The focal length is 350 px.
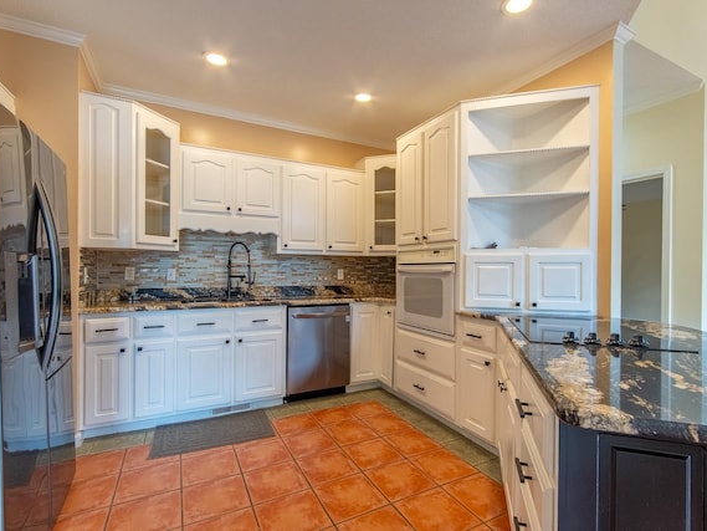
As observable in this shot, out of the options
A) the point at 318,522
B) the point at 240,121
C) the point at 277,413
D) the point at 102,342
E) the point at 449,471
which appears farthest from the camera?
the point at 240,121

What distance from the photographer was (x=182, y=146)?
2.87 metres

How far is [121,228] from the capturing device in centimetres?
248

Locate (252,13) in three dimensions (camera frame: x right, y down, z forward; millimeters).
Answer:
(-567, -1425, 2007)

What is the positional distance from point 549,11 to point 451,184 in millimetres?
1062

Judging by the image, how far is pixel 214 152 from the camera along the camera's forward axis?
2.99m

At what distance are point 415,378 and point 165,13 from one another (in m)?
2.90

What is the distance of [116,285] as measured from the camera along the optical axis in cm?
286

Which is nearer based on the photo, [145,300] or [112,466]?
[112,466]

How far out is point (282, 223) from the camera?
3259 millimetres

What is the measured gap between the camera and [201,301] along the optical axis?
2.90 meters

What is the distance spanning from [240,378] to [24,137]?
2.01 m

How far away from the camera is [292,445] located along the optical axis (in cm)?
229

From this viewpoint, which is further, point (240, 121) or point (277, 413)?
point (240, 121)

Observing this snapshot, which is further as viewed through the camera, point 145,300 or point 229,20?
point 145,300

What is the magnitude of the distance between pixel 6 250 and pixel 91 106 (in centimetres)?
164

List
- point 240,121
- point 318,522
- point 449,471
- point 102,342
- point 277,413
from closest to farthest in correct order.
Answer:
point 318,522 → point 449,471 → point 102,342 → point 277,413 → point 240,121

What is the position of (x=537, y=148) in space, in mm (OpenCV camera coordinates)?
(1197, -759, 2263)

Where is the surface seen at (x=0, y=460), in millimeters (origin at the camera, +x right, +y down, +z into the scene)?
(-1133, 627, 1160)

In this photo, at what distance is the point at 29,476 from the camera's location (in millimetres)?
1330

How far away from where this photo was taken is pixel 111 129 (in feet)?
7.98

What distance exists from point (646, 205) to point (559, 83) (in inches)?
94.9

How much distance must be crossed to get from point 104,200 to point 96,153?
1.03 feet
